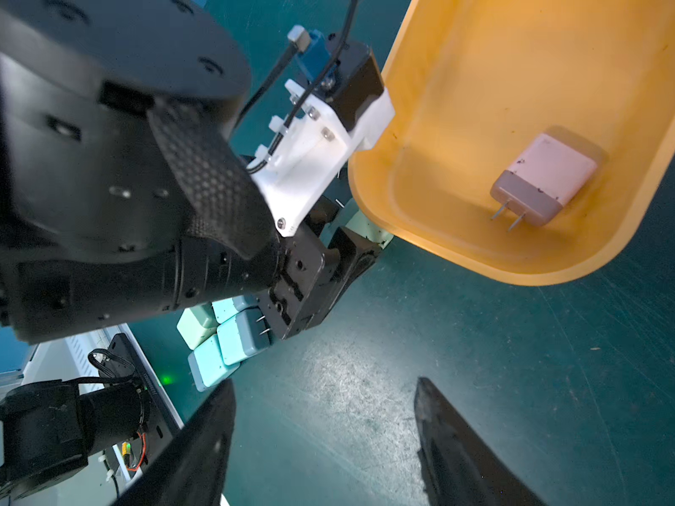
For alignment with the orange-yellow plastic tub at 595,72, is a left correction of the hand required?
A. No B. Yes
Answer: A
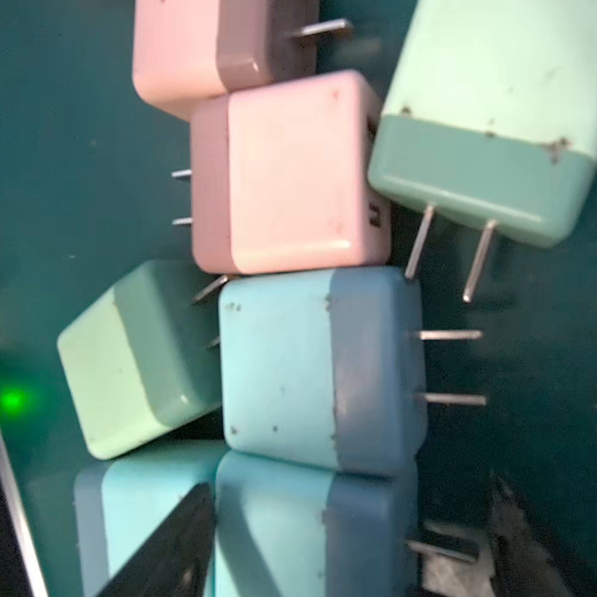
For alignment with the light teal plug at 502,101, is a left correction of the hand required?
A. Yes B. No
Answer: B
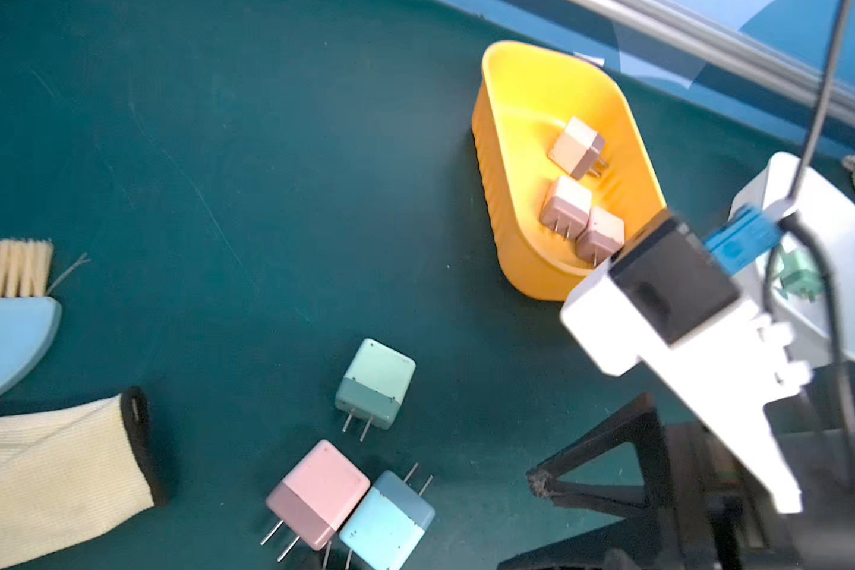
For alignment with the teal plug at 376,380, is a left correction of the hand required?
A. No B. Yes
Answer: B
